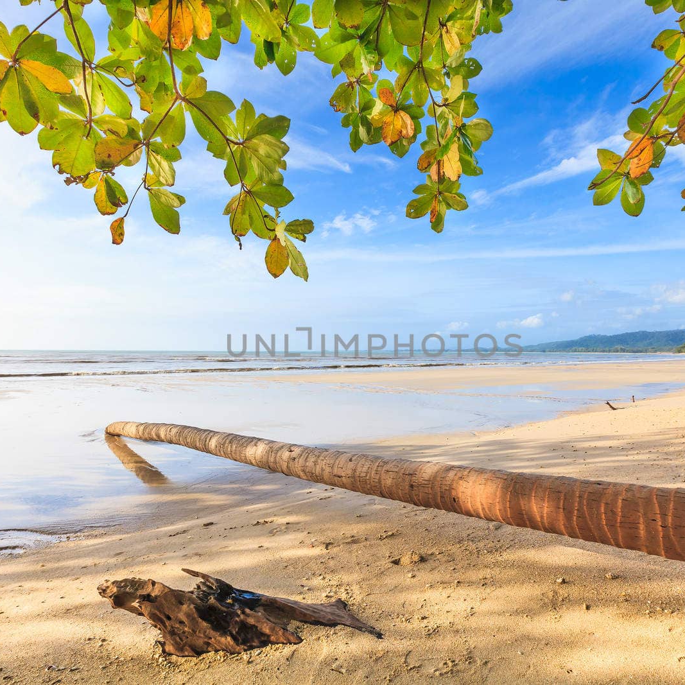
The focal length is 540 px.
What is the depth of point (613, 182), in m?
1.39
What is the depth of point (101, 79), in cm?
119.5
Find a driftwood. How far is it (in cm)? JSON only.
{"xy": [221, 614], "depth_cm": 164.0}
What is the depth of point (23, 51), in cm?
96.6
